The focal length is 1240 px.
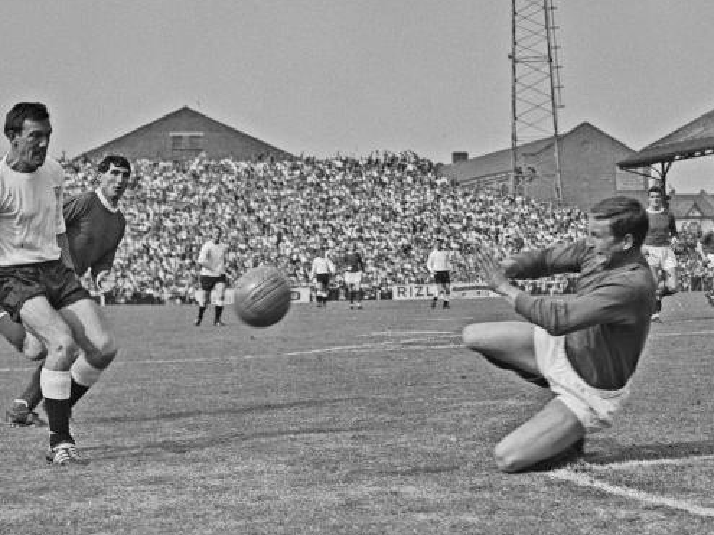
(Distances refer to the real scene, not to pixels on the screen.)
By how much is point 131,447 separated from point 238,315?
6.90ft

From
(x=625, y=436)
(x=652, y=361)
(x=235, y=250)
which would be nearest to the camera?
(x=625, y=436)

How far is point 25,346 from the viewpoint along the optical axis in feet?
30.5

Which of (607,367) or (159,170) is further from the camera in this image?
(159,170)

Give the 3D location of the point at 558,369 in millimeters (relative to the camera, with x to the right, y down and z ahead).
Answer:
(1063, 541, 6660)

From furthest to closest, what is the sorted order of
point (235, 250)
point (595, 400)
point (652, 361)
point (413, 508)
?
point (235, 250)
point (652, 361)
point (595, 400)
point (413, 508)

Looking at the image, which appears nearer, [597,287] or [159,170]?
[597,287]

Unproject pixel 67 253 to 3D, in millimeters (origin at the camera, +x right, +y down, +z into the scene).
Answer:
(-1920, -96, 8134)

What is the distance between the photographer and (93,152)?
252ft

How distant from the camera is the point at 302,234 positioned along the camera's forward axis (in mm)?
53230

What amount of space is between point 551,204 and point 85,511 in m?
58.9

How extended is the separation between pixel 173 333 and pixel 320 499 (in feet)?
56.2

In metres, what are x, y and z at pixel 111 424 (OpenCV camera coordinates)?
(-1.80, 1.15, 9.01)

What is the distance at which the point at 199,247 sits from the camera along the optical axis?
165ft

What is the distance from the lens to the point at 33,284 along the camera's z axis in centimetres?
766

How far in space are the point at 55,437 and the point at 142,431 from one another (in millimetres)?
1290

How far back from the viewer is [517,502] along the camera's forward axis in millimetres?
5605

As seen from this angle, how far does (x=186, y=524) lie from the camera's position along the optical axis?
529 cm

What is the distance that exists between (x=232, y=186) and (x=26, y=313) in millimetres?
48578

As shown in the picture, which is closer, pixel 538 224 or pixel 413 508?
pixel 413 508

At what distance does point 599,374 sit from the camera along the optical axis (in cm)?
654

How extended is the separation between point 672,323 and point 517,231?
35561mm

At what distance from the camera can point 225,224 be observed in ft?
173
